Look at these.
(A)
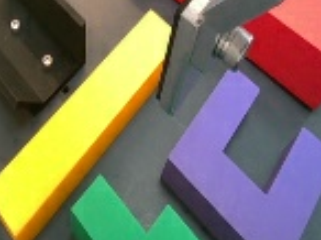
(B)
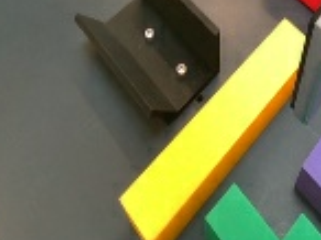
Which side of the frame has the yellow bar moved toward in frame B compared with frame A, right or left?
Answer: right
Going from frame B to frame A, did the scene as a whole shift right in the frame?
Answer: no
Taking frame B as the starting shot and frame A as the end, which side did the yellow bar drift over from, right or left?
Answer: right
